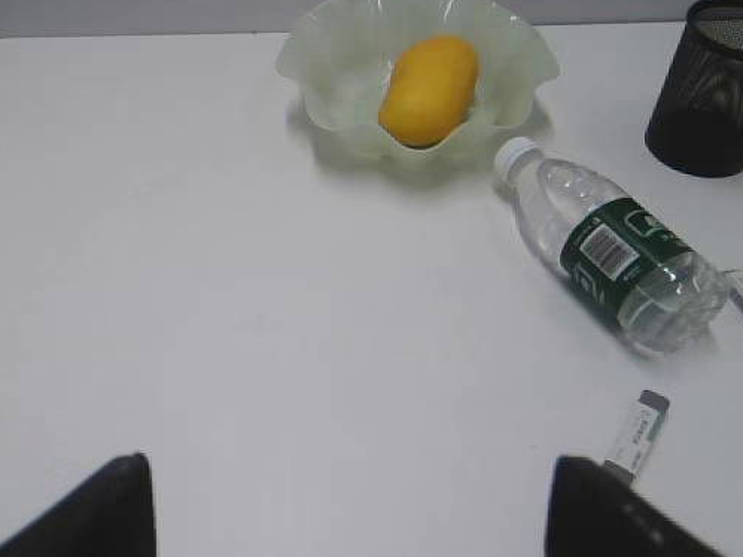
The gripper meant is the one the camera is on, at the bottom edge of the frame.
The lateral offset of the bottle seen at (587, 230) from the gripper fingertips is 15 cm to the right.
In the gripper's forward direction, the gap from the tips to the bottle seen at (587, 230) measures 33 cm.
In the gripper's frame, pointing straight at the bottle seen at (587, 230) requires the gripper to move down.
